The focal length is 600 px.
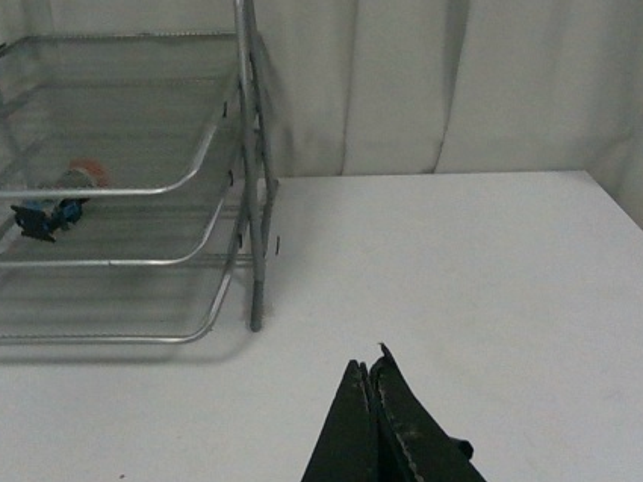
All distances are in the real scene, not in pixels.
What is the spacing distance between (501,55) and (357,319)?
0.354 m

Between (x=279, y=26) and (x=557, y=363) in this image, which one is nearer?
(x=557, y=363)

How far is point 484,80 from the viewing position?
2.269ft

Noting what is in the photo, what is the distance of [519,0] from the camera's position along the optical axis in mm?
647

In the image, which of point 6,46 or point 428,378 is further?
point 6,46

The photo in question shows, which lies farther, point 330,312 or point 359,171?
point 359,171

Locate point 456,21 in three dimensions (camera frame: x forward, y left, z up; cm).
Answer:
(66.8, -14.8, 24.2)

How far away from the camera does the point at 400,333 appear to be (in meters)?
0.521

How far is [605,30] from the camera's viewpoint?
2.212ft

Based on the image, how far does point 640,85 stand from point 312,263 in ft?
1.464

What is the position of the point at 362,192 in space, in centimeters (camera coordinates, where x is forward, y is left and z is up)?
(73.9, -4.9, 5.9)

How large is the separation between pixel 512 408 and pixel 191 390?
0.791ft

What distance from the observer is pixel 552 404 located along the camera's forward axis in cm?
45.3

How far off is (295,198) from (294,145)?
0.231ft

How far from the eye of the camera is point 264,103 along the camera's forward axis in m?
0.710

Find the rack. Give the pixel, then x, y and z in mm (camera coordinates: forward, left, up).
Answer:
(242,139), at (507, 67, 86)

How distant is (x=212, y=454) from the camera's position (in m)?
0.412

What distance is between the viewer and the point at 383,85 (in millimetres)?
695
